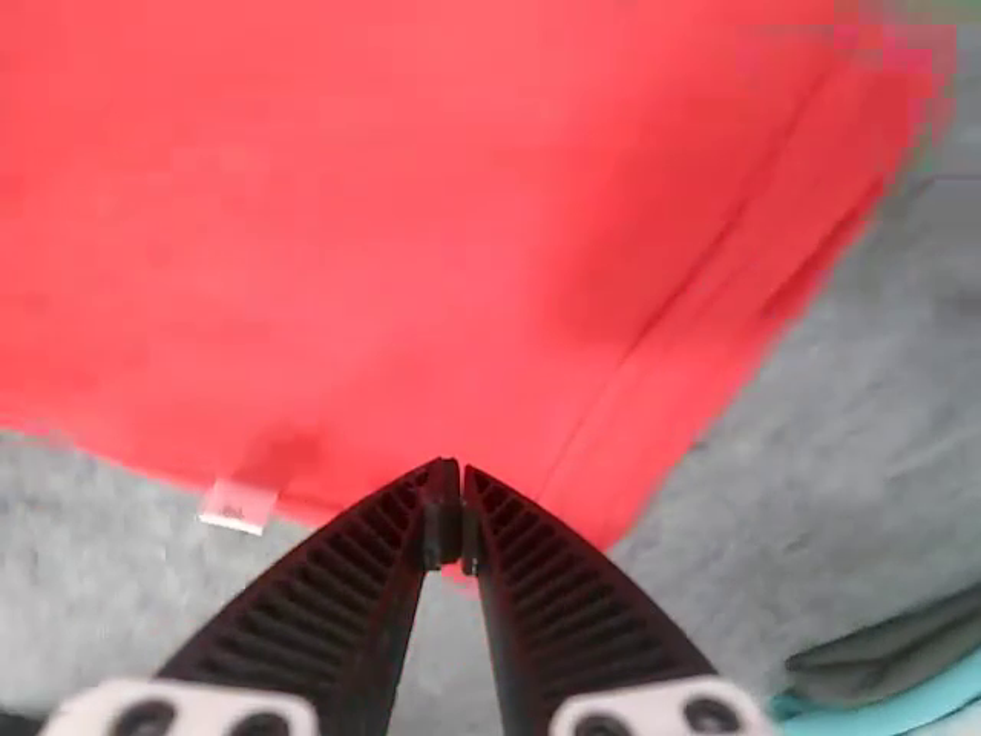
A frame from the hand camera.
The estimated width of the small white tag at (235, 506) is 0.018 metres.
